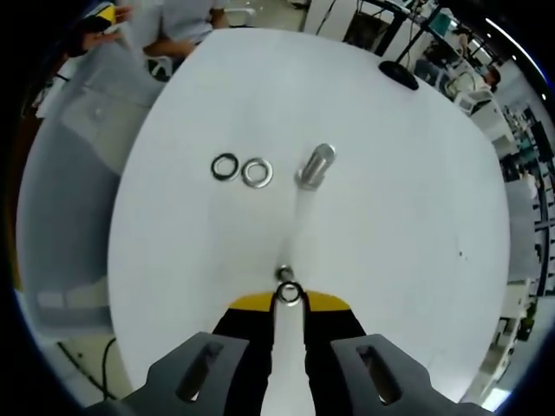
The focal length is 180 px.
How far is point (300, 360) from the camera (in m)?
0.169
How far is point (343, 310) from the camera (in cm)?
8.1
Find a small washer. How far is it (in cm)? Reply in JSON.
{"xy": [251, 182], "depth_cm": 20.0}
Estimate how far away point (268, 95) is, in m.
0.227
